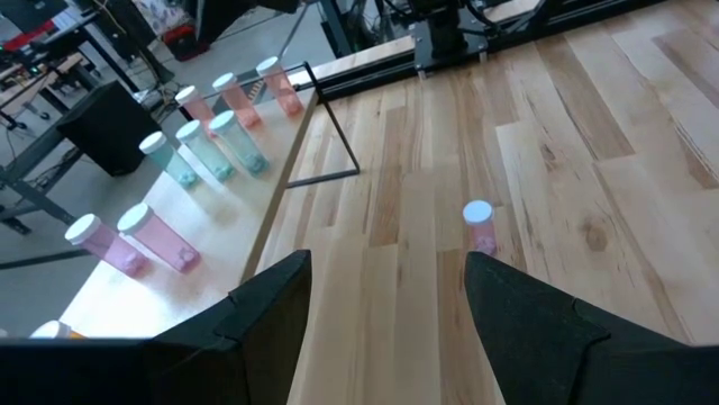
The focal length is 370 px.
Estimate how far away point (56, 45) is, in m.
3.28
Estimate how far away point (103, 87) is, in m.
2.99
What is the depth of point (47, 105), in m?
3.41
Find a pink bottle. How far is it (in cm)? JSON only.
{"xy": [140, 224], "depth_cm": 27.6}
